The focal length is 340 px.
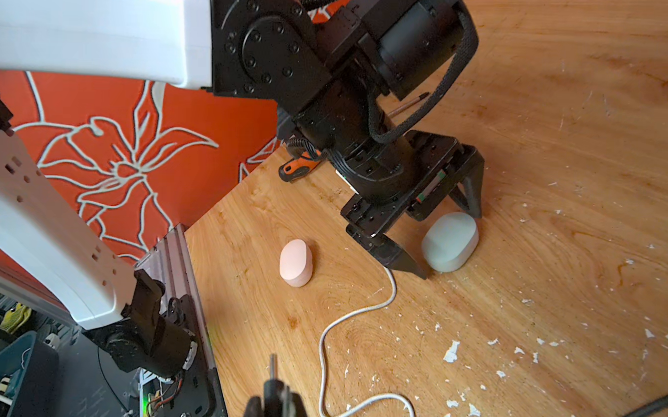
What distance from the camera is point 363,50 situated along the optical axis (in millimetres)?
236

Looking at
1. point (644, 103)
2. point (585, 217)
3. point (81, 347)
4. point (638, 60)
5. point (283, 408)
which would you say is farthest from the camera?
point (81, 347)

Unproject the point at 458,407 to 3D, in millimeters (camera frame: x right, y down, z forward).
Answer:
(96, 150, 286)

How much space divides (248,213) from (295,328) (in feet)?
0.823

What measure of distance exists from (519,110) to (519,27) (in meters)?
0.177

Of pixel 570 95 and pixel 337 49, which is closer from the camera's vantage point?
pixel 337 49

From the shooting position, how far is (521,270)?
33.5cm

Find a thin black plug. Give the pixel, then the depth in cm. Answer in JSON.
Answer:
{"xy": [272, 382], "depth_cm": 9.0}

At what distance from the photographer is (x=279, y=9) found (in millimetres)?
201

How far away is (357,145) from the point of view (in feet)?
0.871

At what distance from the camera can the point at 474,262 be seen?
35.8 cm

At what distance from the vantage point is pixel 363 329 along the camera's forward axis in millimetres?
360

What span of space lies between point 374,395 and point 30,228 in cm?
32.8

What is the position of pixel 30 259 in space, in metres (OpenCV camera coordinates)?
(-0.263, 0.041, 0.248)

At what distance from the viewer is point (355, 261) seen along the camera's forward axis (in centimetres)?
41.7

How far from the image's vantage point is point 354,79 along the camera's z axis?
0.249 m

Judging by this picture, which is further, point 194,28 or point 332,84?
point 332,84

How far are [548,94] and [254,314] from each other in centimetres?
44.1
